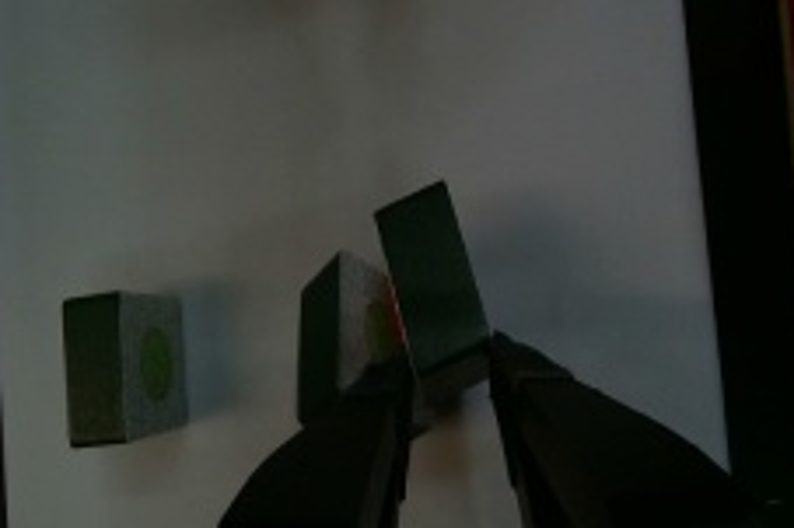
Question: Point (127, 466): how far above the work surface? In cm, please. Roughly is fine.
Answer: approx. 0 cm

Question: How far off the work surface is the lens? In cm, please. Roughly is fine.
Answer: approx. 19 cm

